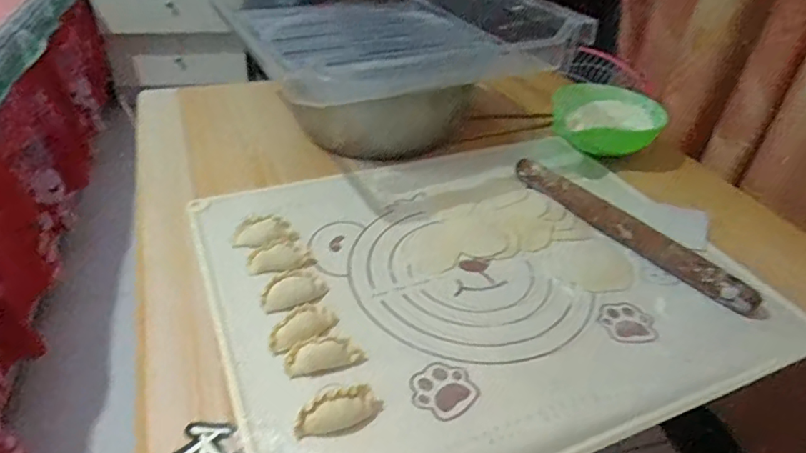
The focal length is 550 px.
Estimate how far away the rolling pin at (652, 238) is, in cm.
56.8
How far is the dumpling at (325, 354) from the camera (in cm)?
42.4
